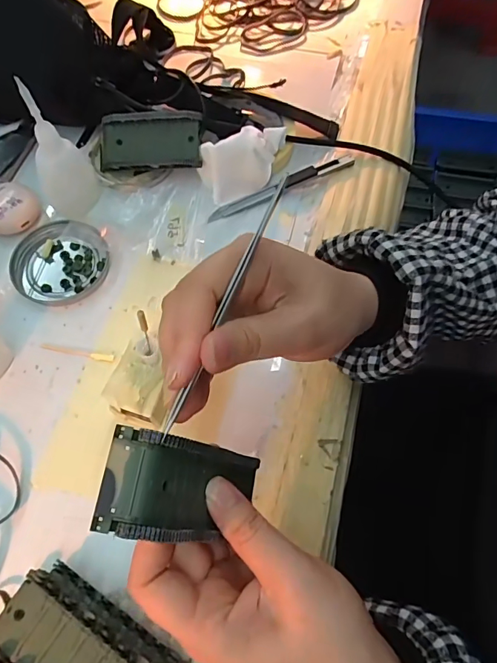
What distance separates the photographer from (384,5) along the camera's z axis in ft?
1.721

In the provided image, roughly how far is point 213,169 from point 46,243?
15.6cm

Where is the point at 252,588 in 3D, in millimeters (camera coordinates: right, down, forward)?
(1, 118, 198)

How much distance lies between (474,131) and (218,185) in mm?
611

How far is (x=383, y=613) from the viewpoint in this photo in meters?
0.245

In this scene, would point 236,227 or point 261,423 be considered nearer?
point 261,423

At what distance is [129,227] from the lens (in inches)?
14.61

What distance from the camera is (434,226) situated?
1.118ft

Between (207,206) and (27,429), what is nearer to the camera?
(27,429)

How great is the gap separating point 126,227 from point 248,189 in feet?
0.367

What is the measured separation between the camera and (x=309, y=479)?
11.45 inches

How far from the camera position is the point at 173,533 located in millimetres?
182

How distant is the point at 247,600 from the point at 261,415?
131 millimetres

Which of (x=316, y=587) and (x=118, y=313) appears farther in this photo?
(x=118, y=313)

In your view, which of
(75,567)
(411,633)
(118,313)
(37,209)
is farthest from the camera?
(37,209)

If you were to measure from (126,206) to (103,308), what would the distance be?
0.335ft

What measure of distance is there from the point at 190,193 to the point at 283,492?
261 mm

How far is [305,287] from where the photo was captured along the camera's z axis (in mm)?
215

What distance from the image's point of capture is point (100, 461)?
0.962 feet

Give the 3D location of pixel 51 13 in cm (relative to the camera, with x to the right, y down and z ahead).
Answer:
(-17.2, -27.4, 37.8)

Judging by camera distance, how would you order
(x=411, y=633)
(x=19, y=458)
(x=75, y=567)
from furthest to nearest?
(x=19, y=458) → (x=75, y=567) → (x=411, y=633)

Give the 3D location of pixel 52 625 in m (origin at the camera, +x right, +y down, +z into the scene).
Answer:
(-0.105, 0.157, 0.225)

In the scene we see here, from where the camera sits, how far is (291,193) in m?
0.396
